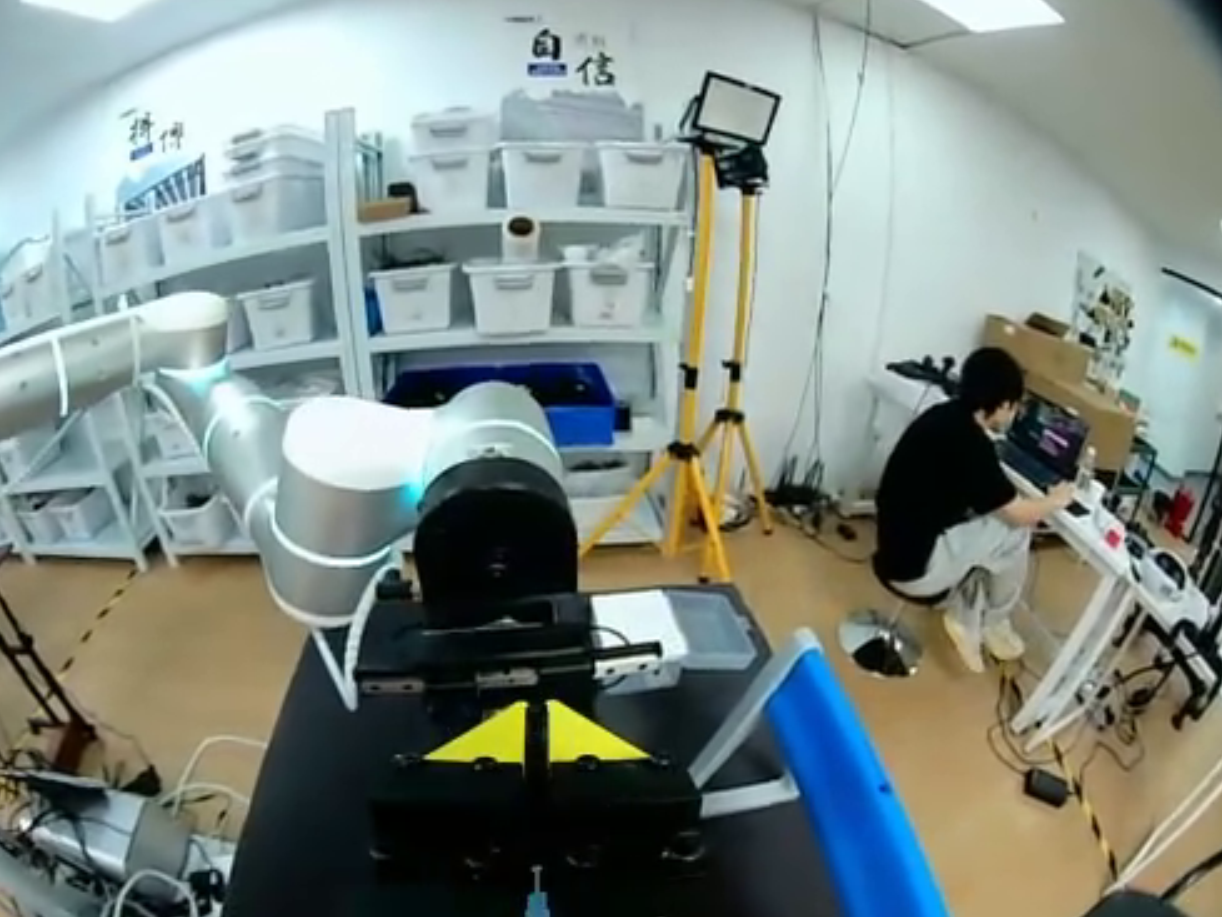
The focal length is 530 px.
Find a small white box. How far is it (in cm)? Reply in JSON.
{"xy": [511, 293], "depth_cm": 157.0}
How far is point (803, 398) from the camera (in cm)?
236.9
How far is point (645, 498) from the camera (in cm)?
237.9
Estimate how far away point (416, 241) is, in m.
1.910
